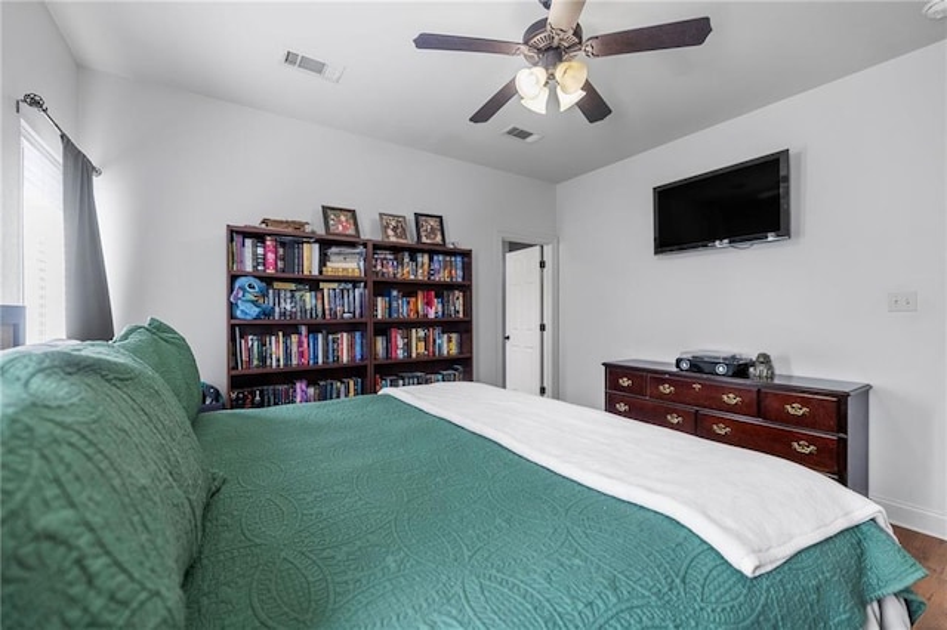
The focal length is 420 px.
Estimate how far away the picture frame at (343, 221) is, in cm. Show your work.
Endpoints: (323, 222), (358, 222)
Actual span ≈ 28.0 cm
Span in the image = 358 - 323 = 35 px
Depth = focal length × actual span / span in the image = 420 × 28.0 / 35 = 336.0 cm
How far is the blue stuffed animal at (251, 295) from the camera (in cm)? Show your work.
Endpoints: (250, 276), (250, 320)
Actual span ≈ 29.8 cm
Span in the image = 320 - 276 = 44 px
Depth = focal length × actual span / span in the image = 420 × 29.8 / 44 = 284.5 cm
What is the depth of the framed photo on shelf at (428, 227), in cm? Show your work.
Endpoints: (430, 213), (431, 244)
Actual span ≈ 27.8 cm
Span in the image = √((431 - 430)² + (244 - 213)²) = 31 px
Depth = focal length × actual span / span in the image = 420 × 27.8 / 31 = 376.6 cm
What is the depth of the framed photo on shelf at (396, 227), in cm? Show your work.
Endpoints: (380, 227), (409, 227)
Actual span ≈ 24.9 cm
Span in the image = 409 - 380 = 29 px
Depth = focal length × actual span / span in the image = 420 × 24.9 / 29 = 360.6 cm
